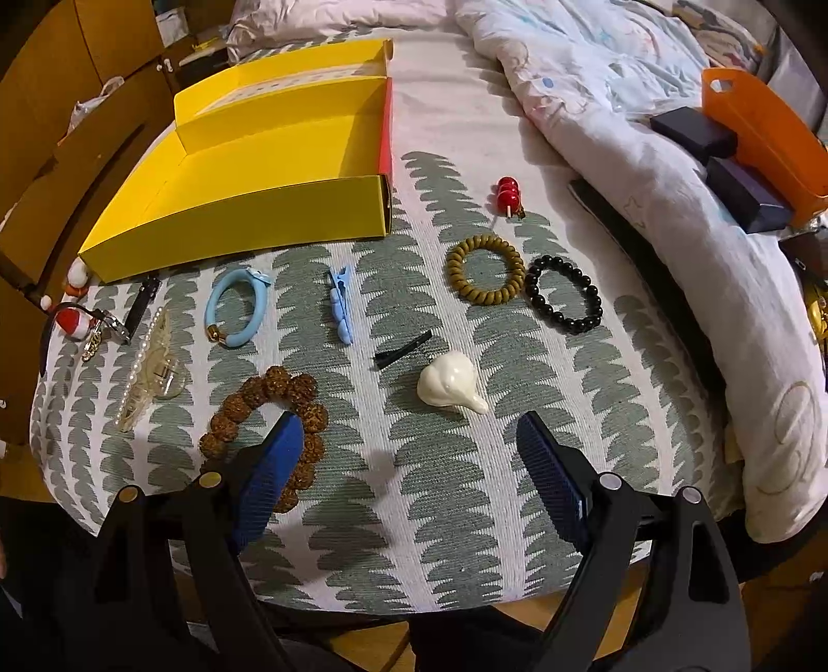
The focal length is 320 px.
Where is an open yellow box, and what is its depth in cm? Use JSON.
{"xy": [248, 206], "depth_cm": 19.3}
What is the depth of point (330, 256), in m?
0.227
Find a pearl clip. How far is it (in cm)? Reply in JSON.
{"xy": [142, 370], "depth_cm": 17.9}
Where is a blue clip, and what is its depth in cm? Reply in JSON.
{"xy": [341, 309], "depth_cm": 20.5}
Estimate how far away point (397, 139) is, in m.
0.311
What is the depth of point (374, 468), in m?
0.175
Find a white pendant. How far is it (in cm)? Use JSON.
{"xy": [450, 388], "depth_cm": 16.9}
